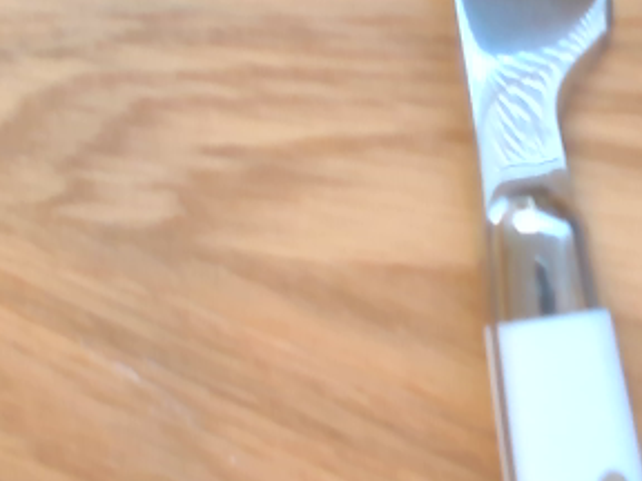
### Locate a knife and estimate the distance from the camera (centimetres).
(x=542, y=185), 16 centimeters

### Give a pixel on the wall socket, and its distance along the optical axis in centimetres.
No wall socket visible

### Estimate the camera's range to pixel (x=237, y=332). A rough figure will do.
16 centimeters

